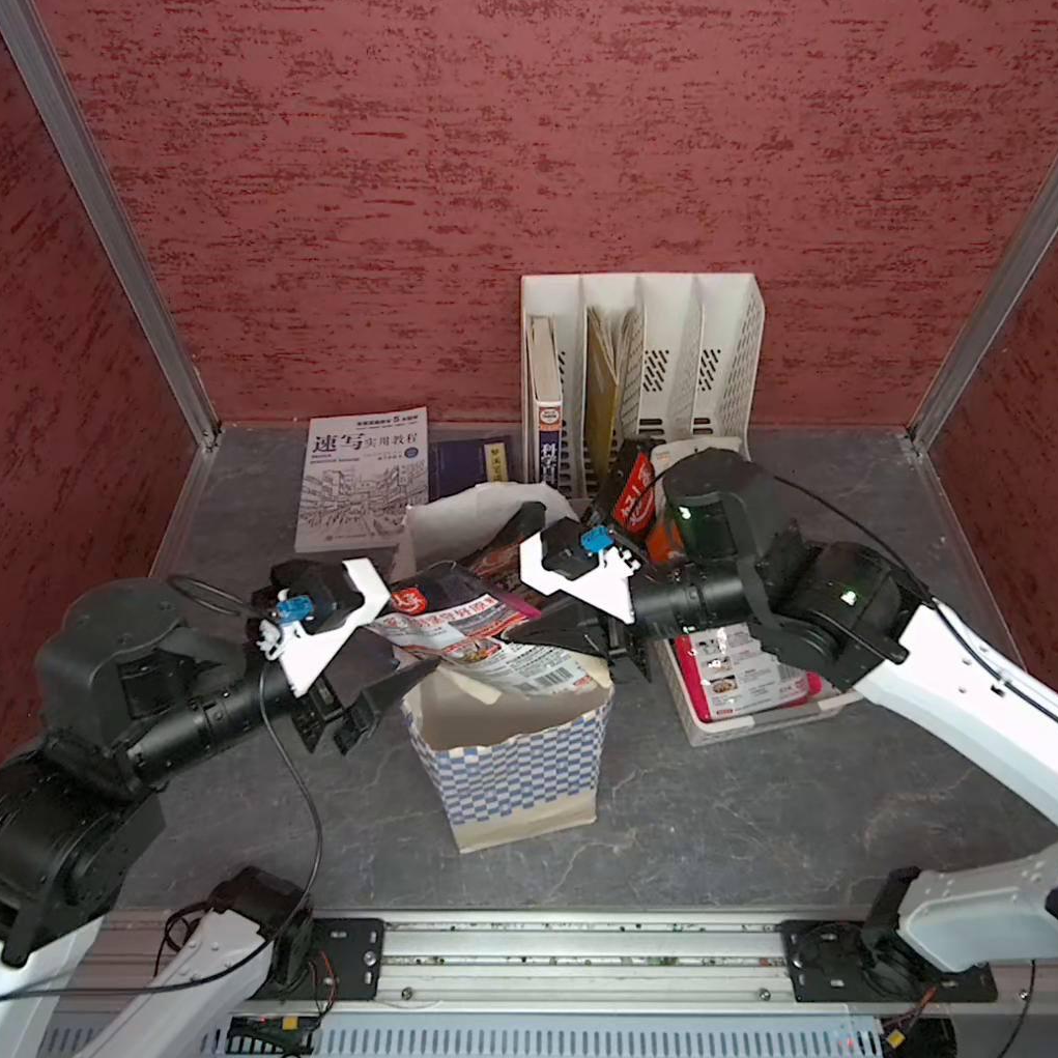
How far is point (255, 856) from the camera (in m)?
0.820
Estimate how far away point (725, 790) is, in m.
0.868
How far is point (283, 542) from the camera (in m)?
1.093
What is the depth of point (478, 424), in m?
1.272
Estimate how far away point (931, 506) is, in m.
1.185
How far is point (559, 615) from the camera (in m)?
0.561
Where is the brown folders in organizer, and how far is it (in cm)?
(612, 366), 98.6 cm
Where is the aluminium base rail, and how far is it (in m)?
(466, 967), 0.764 m
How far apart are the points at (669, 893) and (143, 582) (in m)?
0.647
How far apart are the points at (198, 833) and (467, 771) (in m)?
0.397
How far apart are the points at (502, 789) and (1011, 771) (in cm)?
42.4
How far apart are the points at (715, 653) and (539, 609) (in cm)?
38.9
